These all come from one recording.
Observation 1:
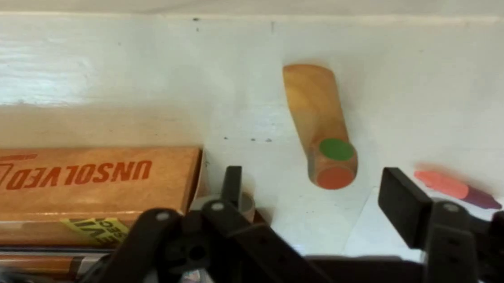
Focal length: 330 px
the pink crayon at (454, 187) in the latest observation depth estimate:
20.6 centimeters
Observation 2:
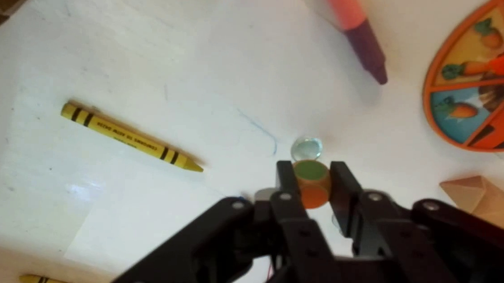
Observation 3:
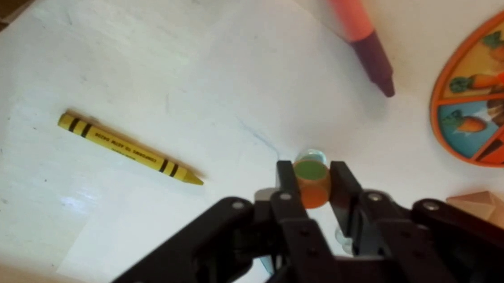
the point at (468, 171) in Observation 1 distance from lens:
20.8 centimeters
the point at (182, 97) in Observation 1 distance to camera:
17.6 centimeters
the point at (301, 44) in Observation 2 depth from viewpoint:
15.8 centimeters
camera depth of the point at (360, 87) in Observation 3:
16.4 centimeters
